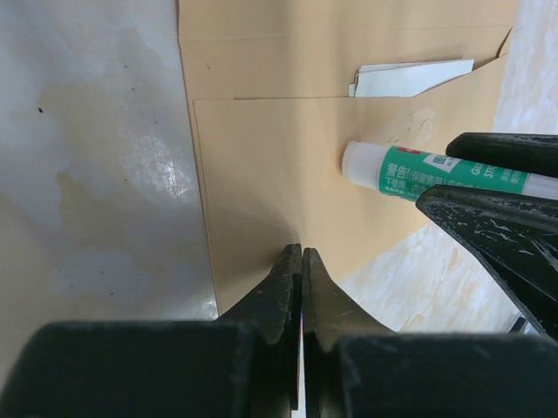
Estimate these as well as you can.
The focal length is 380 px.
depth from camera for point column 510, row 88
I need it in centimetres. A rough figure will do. 26
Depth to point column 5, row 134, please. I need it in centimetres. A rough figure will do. 8
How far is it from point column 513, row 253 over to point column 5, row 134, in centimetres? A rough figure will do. 14
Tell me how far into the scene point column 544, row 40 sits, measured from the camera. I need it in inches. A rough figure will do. 11
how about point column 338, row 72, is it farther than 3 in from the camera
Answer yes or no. yes
